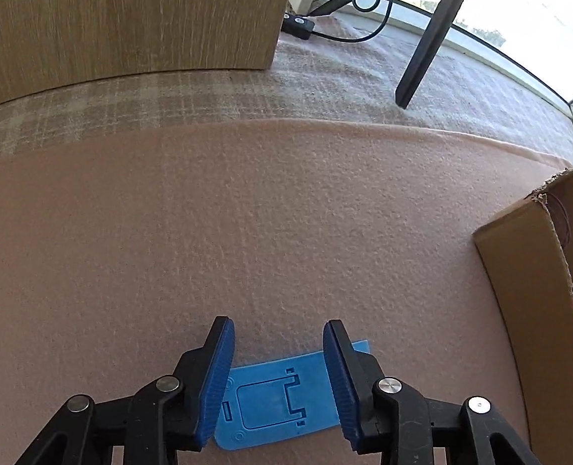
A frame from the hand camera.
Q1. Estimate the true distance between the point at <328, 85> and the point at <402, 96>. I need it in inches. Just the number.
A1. 2.5

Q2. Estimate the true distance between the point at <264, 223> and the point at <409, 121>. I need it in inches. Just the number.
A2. 6.2

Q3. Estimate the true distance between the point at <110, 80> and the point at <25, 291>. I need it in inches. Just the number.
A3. 5.6

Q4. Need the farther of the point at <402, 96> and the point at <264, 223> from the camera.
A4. point at <402, 96>

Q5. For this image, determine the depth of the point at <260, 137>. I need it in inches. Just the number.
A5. 6.7

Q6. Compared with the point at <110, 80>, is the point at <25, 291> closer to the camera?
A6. yes

